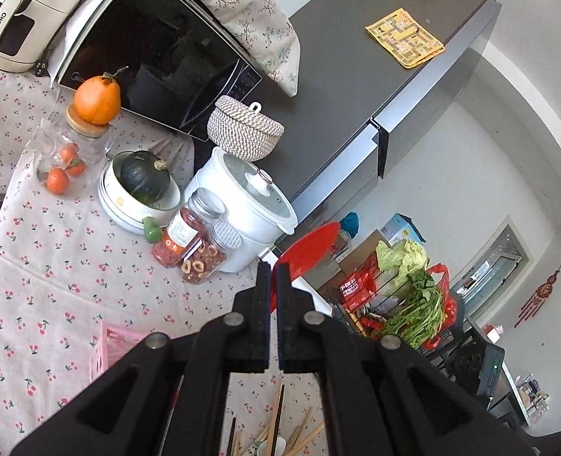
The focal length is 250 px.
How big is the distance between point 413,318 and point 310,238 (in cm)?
43.3

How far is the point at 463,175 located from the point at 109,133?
3.303 metres

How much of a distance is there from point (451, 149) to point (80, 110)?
133.25 inches

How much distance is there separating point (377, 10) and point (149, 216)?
99.5 centimetres

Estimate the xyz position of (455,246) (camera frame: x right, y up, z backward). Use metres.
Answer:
(2.095, -0.269, -2.428)

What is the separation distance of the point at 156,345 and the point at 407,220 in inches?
54.93

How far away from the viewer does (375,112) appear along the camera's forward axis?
0.646m

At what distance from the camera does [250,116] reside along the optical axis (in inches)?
17.58

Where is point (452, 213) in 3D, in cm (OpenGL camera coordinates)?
(206.1, 12.2, -245.0)

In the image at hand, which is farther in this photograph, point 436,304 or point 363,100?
point 363,100

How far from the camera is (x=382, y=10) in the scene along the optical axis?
59.0cm

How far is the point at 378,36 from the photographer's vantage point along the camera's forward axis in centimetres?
60.5

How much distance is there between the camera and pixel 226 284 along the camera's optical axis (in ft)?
1.654

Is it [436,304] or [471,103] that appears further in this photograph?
[471,103]

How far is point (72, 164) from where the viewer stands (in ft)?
0.997

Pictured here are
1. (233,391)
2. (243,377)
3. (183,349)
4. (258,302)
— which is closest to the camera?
(183,349)

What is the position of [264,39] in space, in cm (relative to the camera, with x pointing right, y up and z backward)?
(-3.3, 42.5, -44.5)

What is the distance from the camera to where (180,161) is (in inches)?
26.50

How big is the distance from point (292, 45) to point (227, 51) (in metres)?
0.185

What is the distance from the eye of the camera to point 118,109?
0.288 meters

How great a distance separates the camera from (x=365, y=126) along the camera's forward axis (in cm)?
66.0

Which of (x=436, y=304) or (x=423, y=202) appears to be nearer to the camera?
(x=436, y=304)

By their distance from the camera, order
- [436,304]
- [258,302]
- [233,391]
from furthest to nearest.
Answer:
[436,304] > [233,391] > [258,302]
